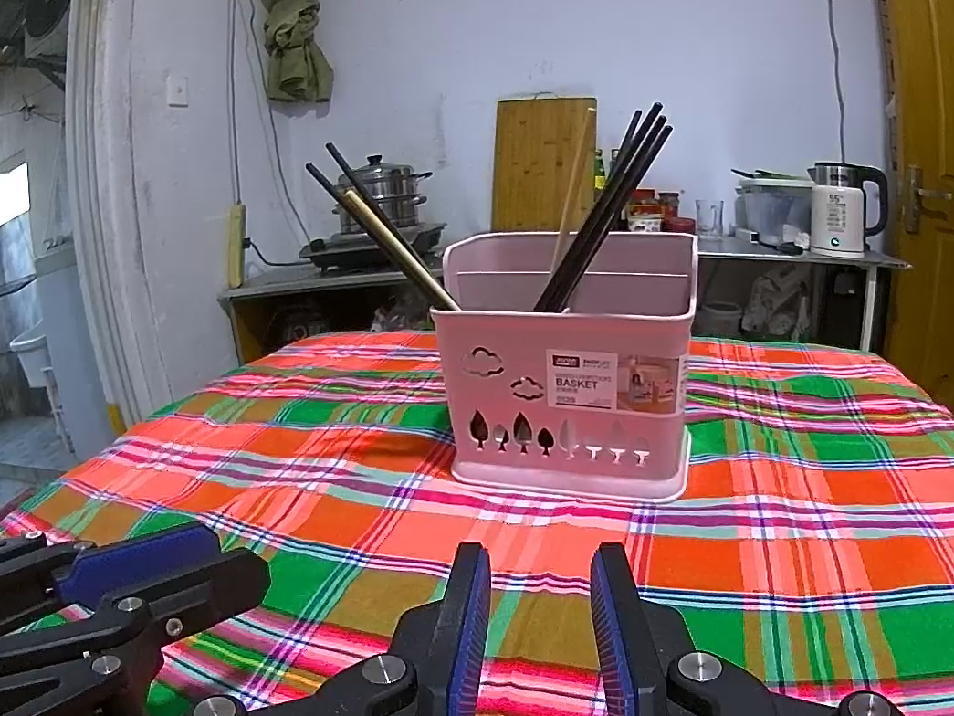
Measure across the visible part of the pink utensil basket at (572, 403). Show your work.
Real span ≈ 13.9 cm
Edge pixels: (441, 358), (686, 368)
Apparent span = √((686 - 441)² + (368 - 358)²) = 245 px
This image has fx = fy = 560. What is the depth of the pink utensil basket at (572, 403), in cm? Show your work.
Distance = focal length × real span / apparent span = 560 × 13.9 / 245 = 31.8 cm
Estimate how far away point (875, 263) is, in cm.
117.2
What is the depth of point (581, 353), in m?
0.296
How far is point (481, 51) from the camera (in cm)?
150.8
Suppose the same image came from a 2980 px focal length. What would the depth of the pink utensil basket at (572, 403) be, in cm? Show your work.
Distance = focal length × real span / apparent span = 2980 × 13.9 / 245 = 169.1 cm
